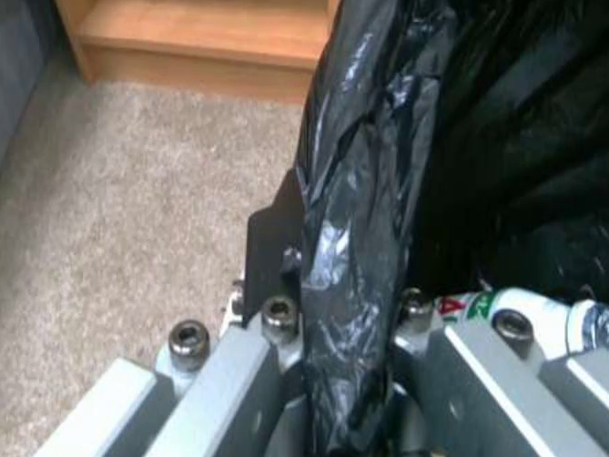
(1) Which is at less depth: point (x=384, y=113) or point (x=510, y=369)? Answer in a sentence.
Solution: Point (x=510, y=369) is nearer.
(2) How distant is point (x=354, y=360) from point (x=384, y=113)? Answer in a sentence.
Solution: My estimate is 42 mm.
(3) i need the depth for point (x=590, y=370)
Tell me briefly.
Solution: 82 mm.
(4) Estimate the camera's range to point (x=235, y=265). Tell me briefly.
Solution: Maybe 478 mm.
(5) How far away from the viewer does point (x=328, y=112) sit? Tell me briefly.
Solution: About 101 mm from the camera.
